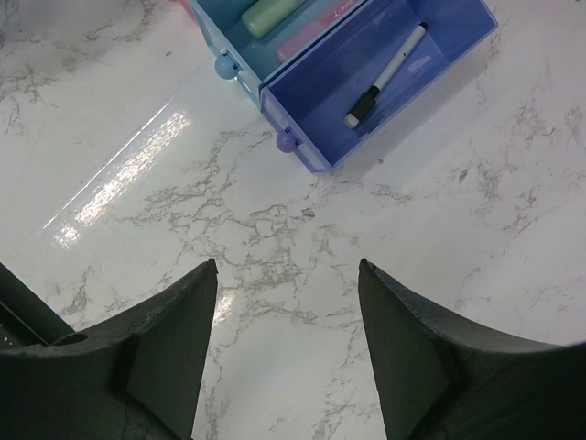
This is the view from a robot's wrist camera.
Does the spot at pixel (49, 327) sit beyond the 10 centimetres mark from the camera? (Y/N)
Y
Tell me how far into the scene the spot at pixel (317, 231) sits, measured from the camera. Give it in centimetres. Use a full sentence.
Looking through the camera, the spot at pixel (317, 231) is about 33.2 centimetres away.
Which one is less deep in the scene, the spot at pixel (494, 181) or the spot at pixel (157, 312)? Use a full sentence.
The spot at pixel (494, 181) and the spot at pixel (157, 312) differ in depth, and the closer of them is the spot at pixel (157, 312).
